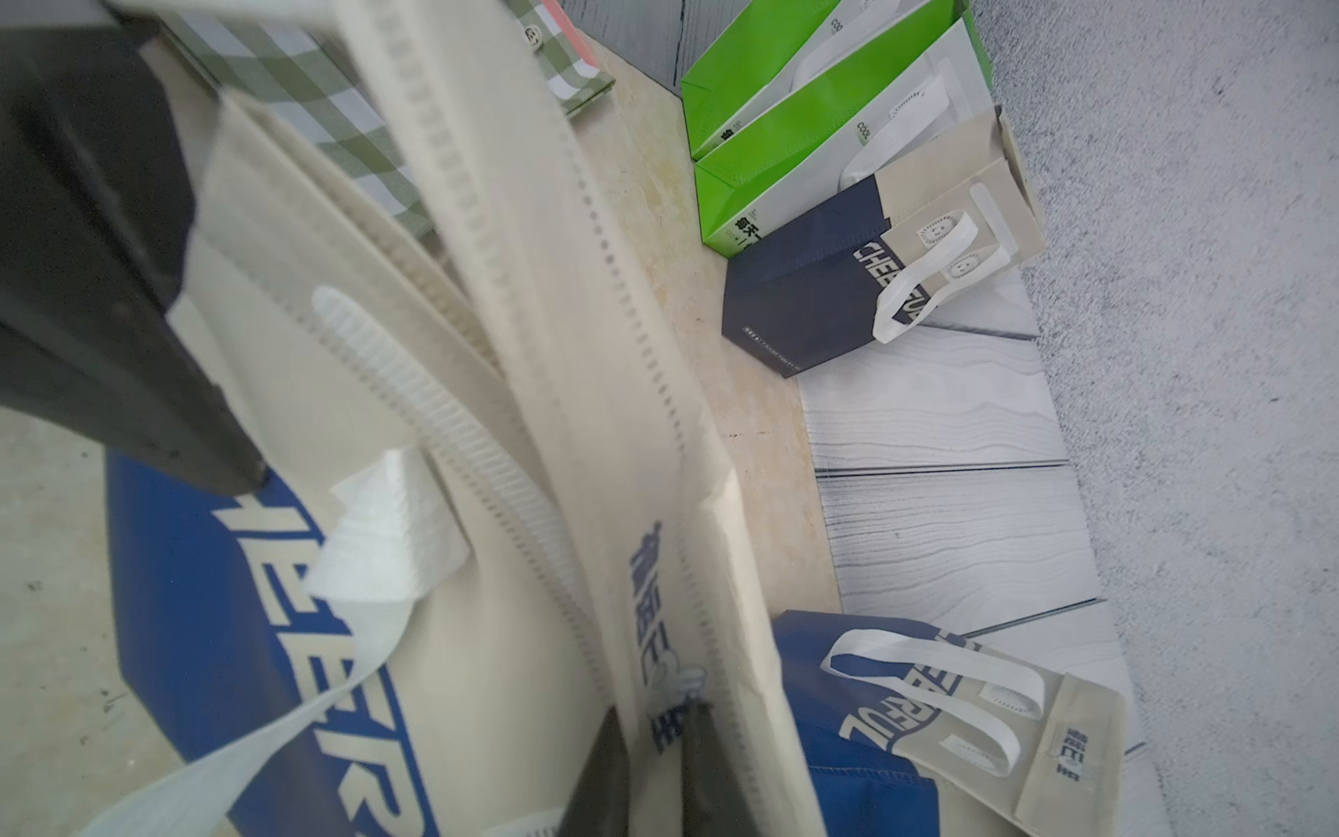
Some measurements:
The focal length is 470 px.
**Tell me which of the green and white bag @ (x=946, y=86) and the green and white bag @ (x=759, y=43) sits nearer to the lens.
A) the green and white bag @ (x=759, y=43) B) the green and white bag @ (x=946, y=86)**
B) the green and white bag @ (x=946, y=86)

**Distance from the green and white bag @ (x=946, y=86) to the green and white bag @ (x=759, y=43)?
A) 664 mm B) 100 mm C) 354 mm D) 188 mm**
D) 188 mm

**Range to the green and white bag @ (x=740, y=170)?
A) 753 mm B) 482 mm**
B) 482 mm

